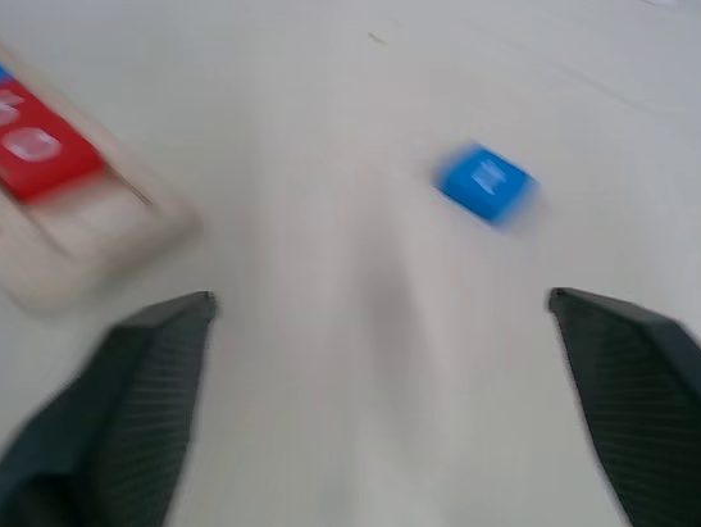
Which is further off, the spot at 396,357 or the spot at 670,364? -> Between the spot at 670,364 and the spot at 396,357, the one that lies farther from the camera is the spot at 396,357.
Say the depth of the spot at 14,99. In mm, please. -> In camera coordinates, the spot at 14,99 has a depth of 201 mm.
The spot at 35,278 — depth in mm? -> From the lens, the spot at 35,278 is about 167 mm away.
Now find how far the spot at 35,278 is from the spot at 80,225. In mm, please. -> Taking depth into account, the spot at 80,225 and the spot at 35,278 are 24 mm apart.
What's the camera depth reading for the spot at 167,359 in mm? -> The distance between the lens and the spot at 167,359 is 76 mm.
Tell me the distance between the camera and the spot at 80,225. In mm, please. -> The z-distance from the camera to the spot at 80,225 is 180 mm.
